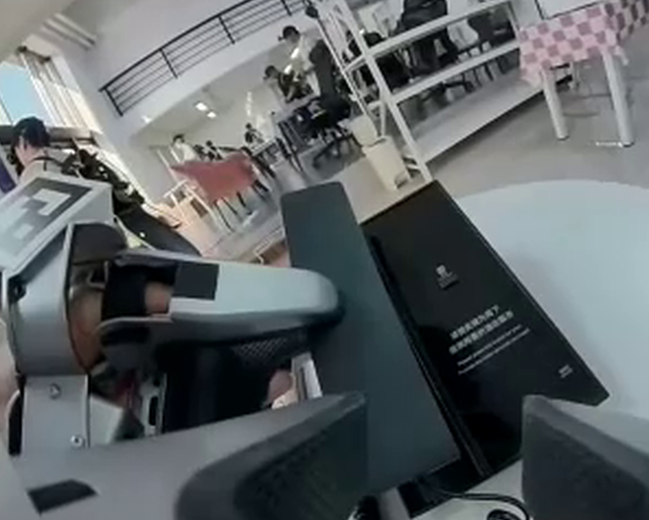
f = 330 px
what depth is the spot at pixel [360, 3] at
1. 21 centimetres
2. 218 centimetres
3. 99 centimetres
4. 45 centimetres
2
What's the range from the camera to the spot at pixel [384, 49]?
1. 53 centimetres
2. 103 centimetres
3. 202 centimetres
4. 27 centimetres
3
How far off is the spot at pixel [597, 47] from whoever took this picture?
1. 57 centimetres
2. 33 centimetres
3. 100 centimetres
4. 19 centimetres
3
